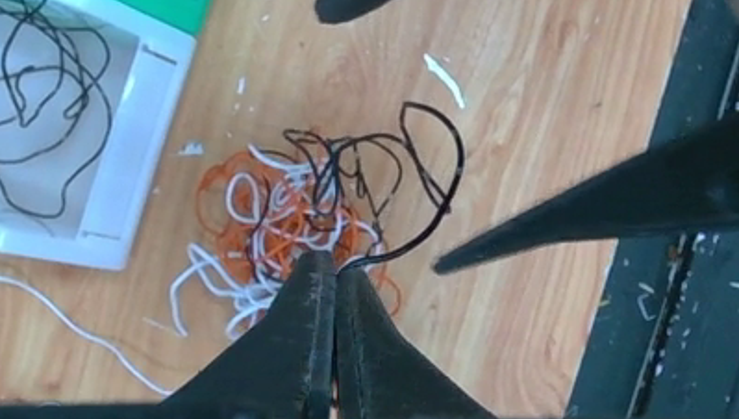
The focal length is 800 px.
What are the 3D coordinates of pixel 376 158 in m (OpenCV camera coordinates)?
(0.004, -0.027, 0.418)

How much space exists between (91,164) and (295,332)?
338mm

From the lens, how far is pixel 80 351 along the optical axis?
415 mm

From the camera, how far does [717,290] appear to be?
421 millimetres

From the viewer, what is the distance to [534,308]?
1.375 feet

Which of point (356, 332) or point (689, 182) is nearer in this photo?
point (356, 332)

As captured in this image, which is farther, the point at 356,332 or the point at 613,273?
the point at 613,273

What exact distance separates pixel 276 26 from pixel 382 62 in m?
0.059

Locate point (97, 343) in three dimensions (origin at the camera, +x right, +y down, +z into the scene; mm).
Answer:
(-142, 70, 415)

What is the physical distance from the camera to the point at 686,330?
420mm

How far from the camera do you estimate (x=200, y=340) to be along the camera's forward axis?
0.416m

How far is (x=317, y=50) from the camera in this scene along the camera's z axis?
1.371 ft

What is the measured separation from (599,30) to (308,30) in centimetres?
15.3

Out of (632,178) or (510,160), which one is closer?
(632,178)

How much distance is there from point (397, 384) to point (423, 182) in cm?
33.2

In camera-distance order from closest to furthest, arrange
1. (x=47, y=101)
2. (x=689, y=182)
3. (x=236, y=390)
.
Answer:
(x=236, y=390) → (x=689, y=182) → (x=47, y=101)

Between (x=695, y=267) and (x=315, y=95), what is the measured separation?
0.216 meters

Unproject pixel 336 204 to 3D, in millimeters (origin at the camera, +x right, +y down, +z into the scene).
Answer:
(-17, -3, 414)

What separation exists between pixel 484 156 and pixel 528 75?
49 millimetres

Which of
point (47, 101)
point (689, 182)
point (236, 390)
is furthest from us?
point (47, 101)

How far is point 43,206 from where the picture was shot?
1.343ft

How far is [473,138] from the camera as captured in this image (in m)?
0.419

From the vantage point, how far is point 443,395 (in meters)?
0.085
